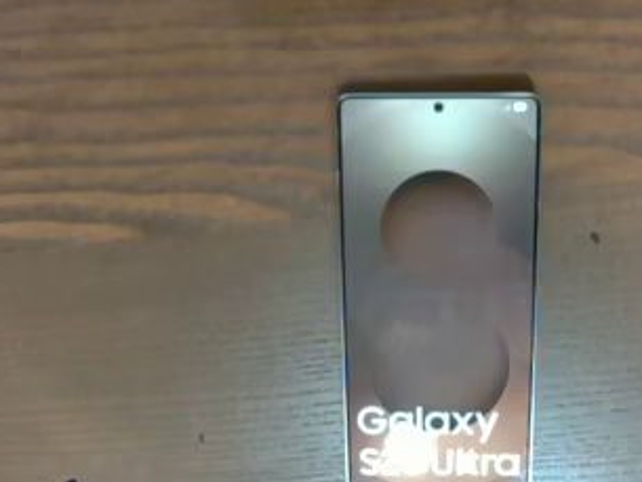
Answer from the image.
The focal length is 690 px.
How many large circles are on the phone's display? There are two large circles.
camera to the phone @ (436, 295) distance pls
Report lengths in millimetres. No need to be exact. Approximately 267 mm
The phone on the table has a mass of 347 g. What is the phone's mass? 347 g
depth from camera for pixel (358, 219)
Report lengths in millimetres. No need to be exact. Approximately 268 mm
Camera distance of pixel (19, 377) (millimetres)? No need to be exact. Approximately 304 mm
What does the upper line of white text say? Galaxy
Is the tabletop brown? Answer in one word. Yes
